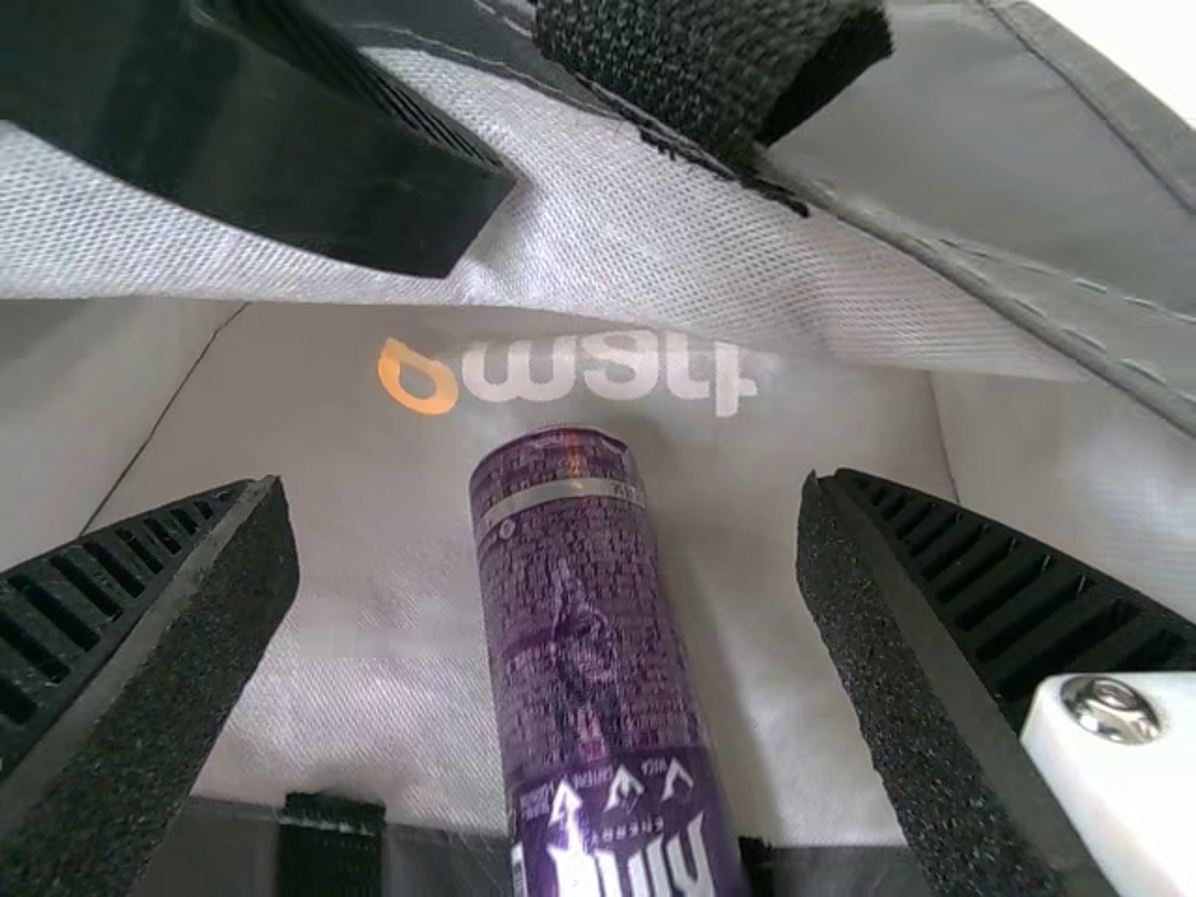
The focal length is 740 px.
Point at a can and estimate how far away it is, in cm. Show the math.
Location: (591, 654)
Opposite edges: (492, 679), (684, 658)
Apparent span = √((684 - 492)² + (679 - 658)²) = 193 px
Actual span ≈ 5.3 cm
Depth = focal length · actual span / apparent span = 740 · 5.3 / 193 = 20.3 cm
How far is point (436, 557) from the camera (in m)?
0.243
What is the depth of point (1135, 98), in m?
0.137
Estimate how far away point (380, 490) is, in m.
0.256
